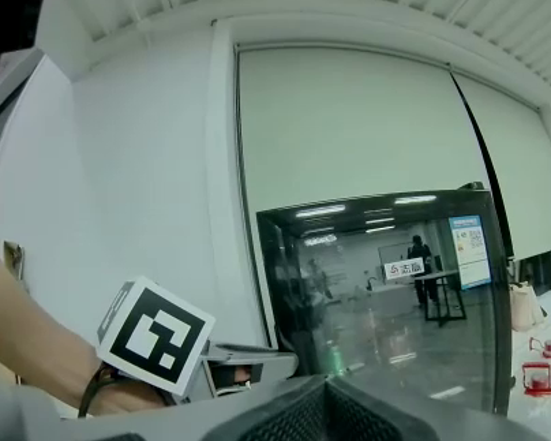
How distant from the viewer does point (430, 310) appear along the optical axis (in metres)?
0.217

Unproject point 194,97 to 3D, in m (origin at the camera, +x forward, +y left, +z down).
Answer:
(1.047, 0.434, -0.639)

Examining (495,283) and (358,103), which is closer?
(495,283)

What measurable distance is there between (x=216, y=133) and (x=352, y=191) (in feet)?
2.352

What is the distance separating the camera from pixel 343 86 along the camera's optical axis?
4.144ft

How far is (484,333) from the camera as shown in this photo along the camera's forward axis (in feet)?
0.615

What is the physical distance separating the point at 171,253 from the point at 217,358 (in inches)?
30.37

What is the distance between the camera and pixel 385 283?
232 mm

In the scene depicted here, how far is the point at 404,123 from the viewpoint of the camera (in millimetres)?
1188

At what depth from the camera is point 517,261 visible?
2.858 feet

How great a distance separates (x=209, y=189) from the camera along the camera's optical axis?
871 millimetres

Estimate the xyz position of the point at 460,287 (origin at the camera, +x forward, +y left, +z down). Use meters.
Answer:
(0.211, -0.265, 0.086)

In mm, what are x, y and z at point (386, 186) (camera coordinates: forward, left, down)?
(1063, -610, -215)

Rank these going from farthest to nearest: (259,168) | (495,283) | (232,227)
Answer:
(259,168)
(232,227)
(495,283)

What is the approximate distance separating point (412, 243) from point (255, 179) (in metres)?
0.922

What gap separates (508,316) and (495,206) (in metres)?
1.590

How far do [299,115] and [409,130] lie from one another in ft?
2.381

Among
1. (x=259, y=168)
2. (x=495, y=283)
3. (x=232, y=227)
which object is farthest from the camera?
(x=259, y=168)

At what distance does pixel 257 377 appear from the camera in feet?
0.578

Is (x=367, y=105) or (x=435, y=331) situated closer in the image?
(x=435, y=331)

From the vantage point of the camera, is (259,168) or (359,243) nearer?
(359,243)

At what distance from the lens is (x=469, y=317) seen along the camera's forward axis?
20.1 centimetres

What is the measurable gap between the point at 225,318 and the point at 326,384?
0.757m
